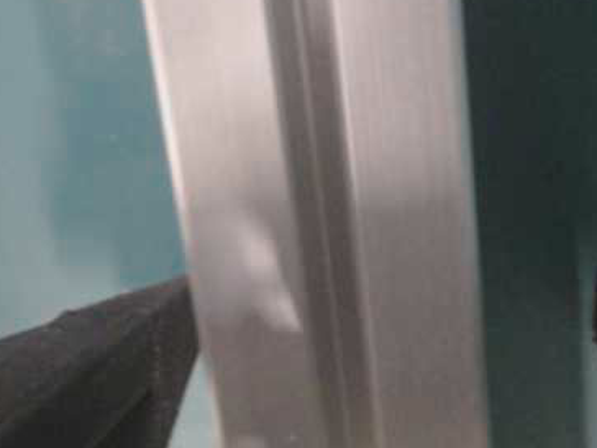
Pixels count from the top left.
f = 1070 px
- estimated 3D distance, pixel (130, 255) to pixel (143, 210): 1.2 cm
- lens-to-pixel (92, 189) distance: 15.7 cm
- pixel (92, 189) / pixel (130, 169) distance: 0.7 cm
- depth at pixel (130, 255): 16.6 cm
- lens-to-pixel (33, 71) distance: 15.3 cm
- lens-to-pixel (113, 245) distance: 16.4 cm
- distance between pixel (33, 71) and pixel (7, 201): 2.0 cm
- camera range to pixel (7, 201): 15.9 cm
